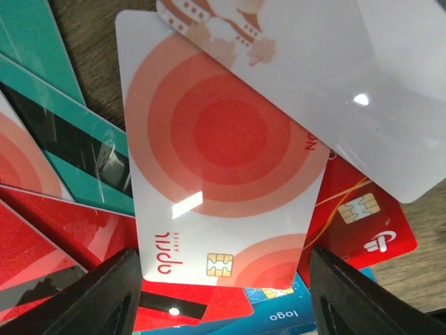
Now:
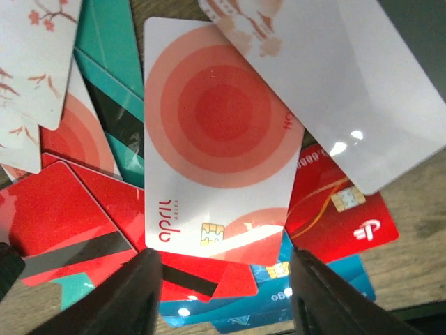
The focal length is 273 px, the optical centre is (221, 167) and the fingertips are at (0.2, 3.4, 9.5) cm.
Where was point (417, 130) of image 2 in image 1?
out of view
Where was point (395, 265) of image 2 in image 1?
[410, 273]
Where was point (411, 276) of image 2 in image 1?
[429, 283]
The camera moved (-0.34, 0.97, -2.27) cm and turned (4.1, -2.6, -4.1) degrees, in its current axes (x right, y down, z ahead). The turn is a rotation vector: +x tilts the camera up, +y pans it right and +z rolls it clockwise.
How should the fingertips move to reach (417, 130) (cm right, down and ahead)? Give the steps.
Same point in image 1: out of view, so can't triangulate
Estimated depth ≈ 8.8 cm
Right of the camera = (x - centre x) × depth / focal length = (417 - 221) × 8.8 / 273 = 6.3 cm
Down from the camera = (y - centre y) × depth / focal length = (130 - 167) × 8.8 / 273 = -1.2 cm
Offset = (right, down, depth) - fingertips = (6.3, -1.2, 8.8) - (0.2, 3.4, 9.5) = (6.1, -4.6, -0.7) cm
Between the fingers? no
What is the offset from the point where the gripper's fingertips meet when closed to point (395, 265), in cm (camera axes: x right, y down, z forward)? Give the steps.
Same point in image 1: (410, 273)
Lens distortion: small
With the camera's turn undone = (410, 273) rotated by (-4.1, 2.6, 4.1) degrees = (426, 315)
Parallax in y = 315 - 265 = 50 px
Pixels from centre = 315 - 167 = 148 px
Depth = (focal length × move down - pixels from centre × move ahead) / parallax = (273 × 0.97 - 148 × (-2.27)) / 50 = (264.81 - (-335.96)) / 50 = 600.77 / 50 = 12.0 cm
Right of the camera ≈ 7.8 cm
Down from the camera ≈ 4.4 cm
Offset = (right, down, depth) - fingertips = (7.8, 4.4, 12.0) - (0.2, 3.4, 9.5) = (7.6, 1.0, 2.5) cm
Between the fingers? no
